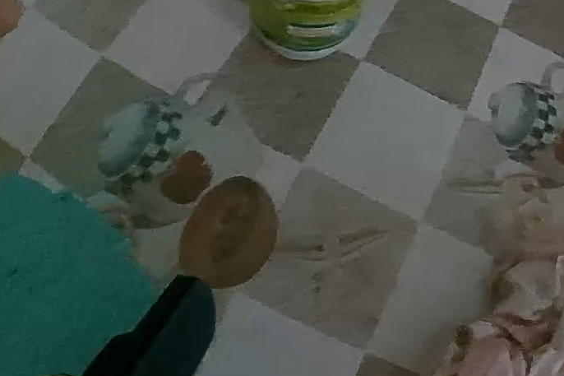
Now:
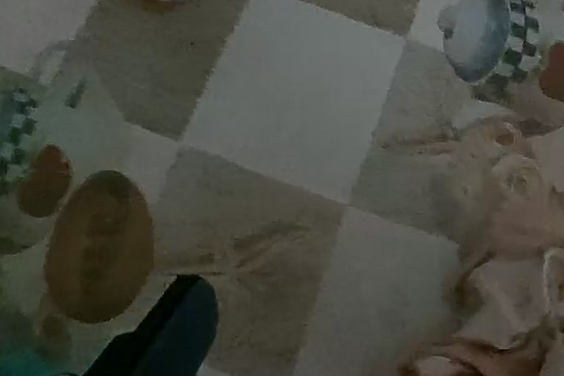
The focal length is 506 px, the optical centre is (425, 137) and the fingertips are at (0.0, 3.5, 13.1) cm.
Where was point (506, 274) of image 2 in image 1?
[531, 271]
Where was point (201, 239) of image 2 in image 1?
[314, 233]
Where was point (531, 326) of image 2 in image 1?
[547, 304]
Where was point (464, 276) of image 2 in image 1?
[499, 275]
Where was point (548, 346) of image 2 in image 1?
[557, 322]
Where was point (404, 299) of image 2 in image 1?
[455, 290]
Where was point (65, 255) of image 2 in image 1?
[199, 234]
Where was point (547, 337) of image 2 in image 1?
[556, 316]
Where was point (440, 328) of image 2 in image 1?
[479, 311]
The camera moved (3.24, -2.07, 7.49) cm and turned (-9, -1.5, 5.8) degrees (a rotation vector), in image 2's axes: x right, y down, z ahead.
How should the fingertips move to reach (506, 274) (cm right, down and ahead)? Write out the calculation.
Match in image 1: (531, 271)
Lens distortion: small
Corrected for the turn = (531, 271) rotated by (9, 1.5, -5.8) degrees = (551, 178)
Parallax in y = 178 - 274 = -96 px
Pixels from centre = 178 - 137 = 41 px
Depth = (focal length * move down - pixels from centre * move ahead) / parallax = (506 * (-2.07) - 41 * 7.49) / (-96) = (-1047.42 - 307.09) / (-96) = -1354.51 / (-96) = 14.1 cm
Right of the camera ≈ 2.4 cm
Down from the camera ≈ 4.0 cm
From the fingertips = (right, down, depth) - fingertips = (2.4, 4.0, 14.1) - (0.0, 3.5, 13.1) = (2.4, 0.5, 1.0) cm
Would the fingertips close on that exact spot? maybe
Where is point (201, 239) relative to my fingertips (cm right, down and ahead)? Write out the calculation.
Match in image 1: (314, 233)
Lens distortion: too large to triangulate
Depth by eye ≈ 15.3 cm
Right of the camera ≈ -7.4 cm
Down from the camera ≈ 3.4 cm
From the fingertips = (right, down, depth) - fingertips = (-7.4, 3.4, 15.3) - (0.0, 3.5, 13.1) = (-7.4, -0.1, 2.2) cm
Would the fingertips close on that exact spot? no
